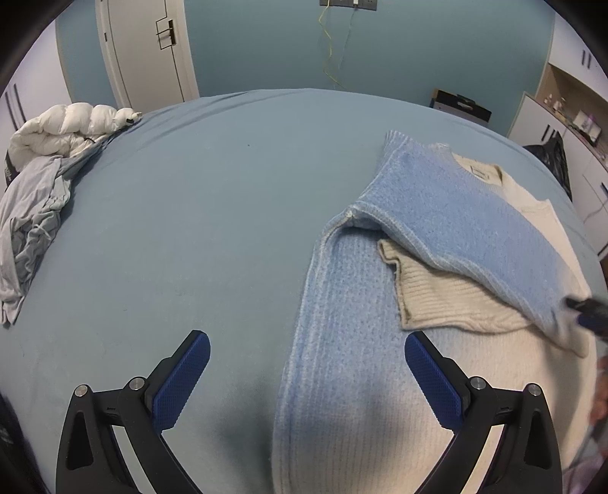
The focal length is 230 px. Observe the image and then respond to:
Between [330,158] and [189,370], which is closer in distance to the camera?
[189,370]

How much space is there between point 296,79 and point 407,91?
2.320ft

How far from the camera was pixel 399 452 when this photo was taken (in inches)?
5.67

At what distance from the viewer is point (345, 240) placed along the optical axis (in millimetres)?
252

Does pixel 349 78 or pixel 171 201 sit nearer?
pixel 171 201

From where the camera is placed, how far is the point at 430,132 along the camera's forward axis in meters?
0.443

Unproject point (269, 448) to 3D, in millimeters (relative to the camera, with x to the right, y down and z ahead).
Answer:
(-32, 156, 151)

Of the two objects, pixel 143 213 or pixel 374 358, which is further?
pixel 143 213

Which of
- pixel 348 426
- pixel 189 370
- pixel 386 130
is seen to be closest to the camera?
pixel 189 370

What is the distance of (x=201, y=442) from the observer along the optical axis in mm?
149

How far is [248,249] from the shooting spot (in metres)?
0.262

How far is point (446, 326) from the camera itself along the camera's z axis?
20.5cm

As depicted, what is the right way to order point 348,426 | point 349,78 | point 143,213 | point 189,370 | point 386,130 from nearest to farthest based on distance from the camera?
point 189,370 → point 348,426 → point 143,213 → point 386,130 → point 349,78

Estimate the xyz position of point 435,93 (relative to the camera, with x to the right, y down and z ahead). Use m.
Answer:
(0.785, -1.048, 1.004)

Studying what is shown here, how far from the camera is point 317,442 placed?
15.1cm

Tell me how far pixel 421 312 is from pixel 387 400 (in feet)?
0.288

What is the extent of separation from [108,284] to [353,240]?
32.6 centimetres

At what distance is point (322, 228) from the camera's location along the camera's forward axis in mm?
274

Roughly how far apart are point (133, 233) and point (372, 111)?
580mm

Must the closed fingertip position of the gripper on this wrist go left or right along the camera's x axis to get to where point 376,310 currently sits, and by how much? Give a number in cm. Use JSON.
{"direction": "right", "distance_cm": 6.5}

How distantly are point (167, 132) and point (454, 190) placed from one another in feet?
2.101

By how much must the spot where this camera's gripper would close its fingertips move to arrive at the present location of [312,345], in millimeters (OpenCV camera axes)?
(5, 36, 64)

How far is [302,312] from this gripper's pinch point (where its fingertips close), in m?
0.082

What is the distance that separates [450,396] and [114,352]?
306 millimetres

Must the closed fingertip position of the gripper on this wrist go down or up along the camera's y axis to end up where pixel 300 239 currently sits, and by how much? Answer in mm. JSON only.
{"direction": "up", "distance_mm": 62}

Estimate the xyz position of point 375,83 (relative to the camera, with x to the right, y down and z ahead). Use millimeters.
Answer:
(416, -1111, 1097)

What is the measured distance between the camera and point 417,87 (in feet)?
3.421
